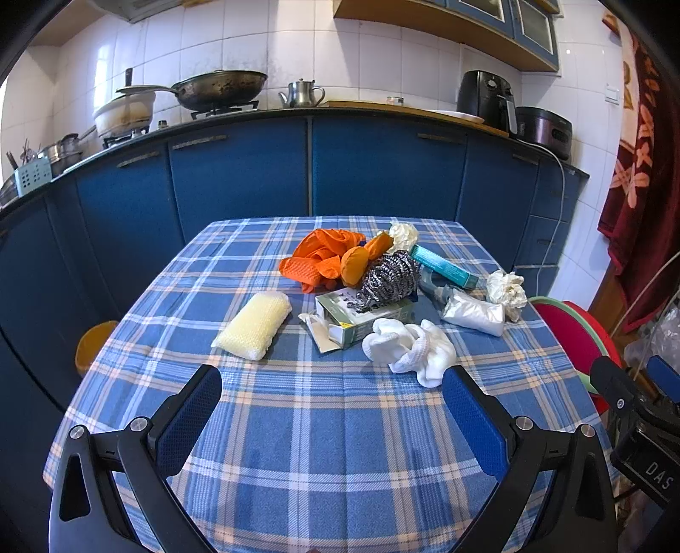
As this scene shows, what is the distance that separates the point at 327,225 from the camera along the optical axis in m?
0.486

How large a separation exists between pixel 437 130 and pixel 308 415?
0.744 metres

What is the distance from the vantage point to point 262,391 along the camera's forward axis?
19.8 cm

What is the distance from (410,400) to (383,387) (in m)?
0.026

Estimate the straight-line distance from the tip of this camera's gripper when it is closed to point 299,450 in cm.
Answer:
8.5

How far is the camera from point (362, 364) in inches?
8.80

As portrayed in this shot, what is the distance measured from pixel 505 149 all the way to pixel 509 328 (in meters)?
0.728

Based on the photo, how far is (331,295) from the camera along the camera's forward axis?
263mm

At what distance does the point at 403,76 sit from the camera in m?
0.862

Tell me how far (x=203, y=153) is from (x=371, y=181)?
1.484 feet

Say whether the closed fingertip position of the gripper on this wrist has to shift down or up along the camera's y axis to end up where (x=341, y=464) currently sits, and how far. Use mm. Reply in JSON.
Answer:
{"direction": "down", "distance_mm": 82}

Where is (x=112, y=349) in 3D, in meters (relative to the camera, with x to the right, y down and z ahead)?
(-0.251, 0.066, 0.213)

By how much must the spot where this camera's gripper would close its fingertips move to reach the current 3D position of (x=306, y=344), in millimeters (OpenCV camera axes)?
(-26, 16, 113)

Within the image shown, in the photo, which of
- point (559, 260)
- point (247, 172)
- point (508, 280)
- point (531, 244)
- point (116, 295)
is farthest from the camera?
point (559, 260)

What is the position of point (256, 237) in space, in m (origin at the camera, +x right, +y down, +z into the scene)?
(-0.137, -0.095, 0.446)

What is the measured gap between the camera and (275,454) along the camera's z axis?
0.154m

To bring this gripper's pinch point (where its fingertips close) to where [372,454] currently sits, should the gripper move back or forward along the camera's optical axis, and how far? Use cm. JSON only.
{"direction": "forward", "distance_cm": 2.5}

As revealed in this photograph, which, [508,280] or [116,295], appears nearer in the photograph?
[508,280]

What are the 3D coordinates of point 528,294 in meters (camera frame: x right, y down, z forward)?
(0.961, 0.016, 1.038)

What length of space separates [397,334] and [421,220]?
0.399 meters

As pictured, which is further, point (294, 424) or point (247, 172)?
point (247, 172)

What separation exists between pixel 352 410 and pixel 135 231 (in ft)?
2.572

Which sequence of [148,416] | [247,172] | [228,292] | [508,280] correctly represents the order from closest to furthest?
[148,416]
[508,280]
[228,292]
[247,172]

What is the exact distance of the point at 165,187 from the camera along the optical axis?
565 mm

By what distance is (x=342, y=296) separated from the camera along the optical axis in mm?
261

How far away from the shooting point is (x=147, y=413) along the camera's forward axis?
0.538 feet

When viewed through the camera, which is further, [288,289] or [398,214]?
[398,214]
